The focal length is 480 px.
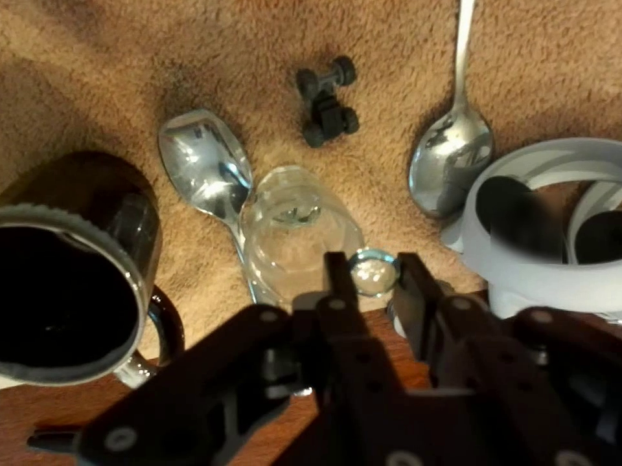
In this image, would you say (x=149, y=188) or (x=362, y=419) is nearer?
(x=362, y=419)

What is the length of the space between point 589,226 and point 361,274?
17.4 centimetres

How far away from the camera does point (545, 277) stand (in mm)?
201

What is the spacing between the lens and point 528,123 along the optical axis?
250mm

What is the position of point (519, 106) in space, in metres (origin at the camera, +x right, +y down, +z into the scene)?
(0.104, -0.063, 0.245)

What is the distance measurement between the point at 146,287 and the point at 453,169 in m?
0.167

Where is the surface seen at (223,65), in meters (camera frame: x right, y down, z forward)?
(-0.040, -0.076, 0.213)

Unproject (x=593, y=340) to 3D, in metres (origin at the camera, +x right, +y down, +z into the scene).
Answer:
(0.065, 0.025, 0.114)

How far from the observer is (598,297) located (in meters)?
0.197

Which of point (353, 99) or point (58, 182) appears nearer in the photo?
point (58, 182)

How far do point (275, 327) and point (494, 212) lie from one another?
0.164 meters

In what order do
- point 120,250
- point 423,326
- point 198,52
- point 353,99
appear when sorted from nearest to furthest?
1. point 423,326
2. point 120,250
3. point 198,52
4. point 353,99

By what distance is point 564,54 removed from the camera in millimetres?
235

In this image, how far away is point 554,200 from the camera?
0.898 ft

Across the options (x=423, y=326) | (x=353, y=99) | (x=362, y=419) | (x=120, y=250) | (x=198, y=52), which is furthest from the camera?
(x=353, y=99)

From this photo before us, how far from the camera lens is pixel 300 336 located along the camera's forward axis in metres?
0.121

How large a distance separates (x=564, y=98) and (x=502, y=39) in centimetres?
4.8

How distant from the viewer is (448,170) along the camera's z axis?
255 mm

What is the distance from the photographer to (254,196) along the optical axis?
0.796 feet

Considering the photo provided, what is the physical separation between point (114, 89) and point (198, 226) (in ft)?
0.259

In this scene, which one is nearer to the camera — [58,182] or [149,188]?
[58,182]

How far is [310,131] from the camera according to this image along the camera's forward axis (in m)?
0.222

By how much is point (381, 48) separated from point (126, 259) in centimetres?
14.8
